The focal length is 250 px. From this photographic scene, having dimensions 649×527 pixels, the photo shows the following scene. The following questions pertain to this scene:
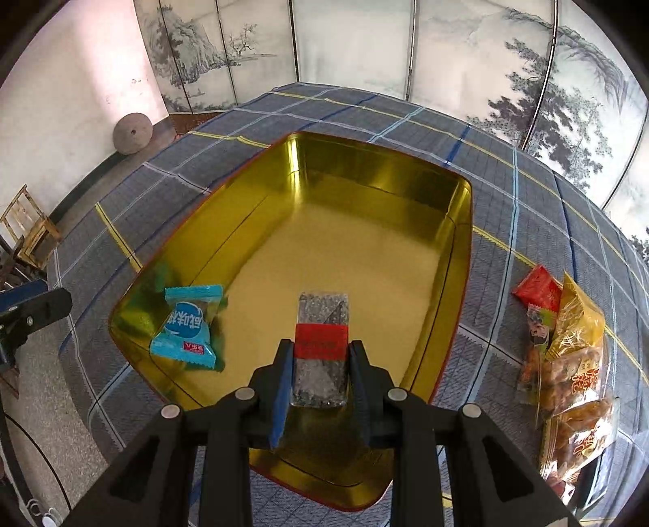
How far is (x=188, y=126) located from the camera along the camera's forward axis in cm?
149.8

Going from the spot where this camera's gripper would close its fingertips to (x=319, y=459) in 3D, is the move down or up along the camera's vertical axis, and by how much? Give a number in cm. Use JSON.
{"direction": "down", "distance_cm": 6.5}

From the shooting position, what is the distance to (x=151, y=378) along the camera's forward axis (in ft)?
0.330

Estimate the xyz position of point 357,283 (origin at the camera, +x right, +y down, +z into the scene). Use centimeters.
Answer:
(2.7, 0.2, 17.7)

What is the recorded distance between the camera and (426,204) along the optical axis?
0.686ft

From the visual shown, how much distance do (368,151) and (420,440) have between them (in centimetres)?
21.3

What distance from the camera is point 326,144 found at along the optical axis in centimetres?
20.8

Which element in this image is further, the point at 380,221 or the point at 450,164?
the point at 450,164

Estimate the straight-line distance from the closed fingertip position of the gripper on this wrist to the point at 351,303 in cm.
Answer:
4.9

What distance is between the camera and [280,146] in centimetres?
20.4

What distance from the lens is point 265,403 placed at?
2.91 inches

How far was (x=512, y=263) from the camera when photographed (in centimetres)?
18.1

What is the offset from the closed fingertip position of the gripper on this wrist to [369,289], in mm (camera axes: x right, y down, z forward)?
(34, -30, 45)

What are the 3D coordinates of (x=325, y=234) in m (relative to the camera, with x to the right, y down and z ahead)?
(0.005, -0.038, 0.202)

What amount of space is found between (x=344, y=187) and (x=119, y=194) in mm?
334

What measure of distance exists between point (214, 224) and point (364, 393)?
0.518 ft

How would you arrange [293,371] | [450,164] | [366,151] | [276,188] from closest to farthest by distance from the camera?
[293,371], [366,151], [276,188], [450,164]

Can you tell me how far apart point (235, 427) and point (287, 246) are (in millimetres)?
153

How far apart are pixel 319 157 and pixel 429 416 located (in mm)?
231

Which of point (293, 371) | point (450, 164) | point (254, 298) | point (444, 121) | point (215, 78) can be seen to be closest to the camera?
point (293, 371)

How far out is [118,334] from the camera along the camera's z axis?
11.3cm

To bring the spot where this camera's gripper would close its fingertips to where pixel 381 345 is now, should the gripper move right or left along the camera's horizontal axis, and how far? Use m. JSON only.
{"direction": "right", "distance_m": 0.038}

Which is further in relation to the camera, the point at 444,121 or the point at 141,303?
the point at 444,121

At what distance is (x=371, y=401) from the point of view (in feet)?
0.247

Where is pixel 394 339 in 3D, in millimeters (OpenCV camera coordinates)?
(49, 38, 153)

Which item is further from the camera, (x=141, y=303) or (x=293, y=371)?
(x=141, y=303)

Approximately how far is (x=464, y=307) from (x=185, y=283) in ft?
0.684
